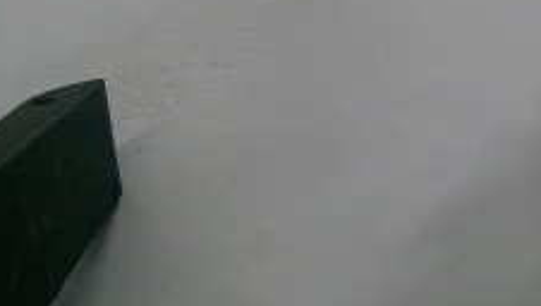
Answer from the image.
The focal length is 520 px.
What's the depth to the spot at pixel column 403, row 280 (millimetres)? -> About 92 millimetres
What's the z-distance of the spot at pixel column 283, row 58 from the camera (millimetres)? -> About 112 millimetres
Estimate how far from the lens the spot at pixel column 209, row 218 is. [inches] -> About 3.9 inches
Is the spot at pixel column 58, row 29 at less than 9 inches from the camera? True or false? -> True
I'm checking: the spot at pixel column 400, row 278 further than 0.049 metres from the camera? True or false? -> True
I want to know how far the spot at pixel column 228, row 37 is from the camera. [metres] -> About 0.115 metres
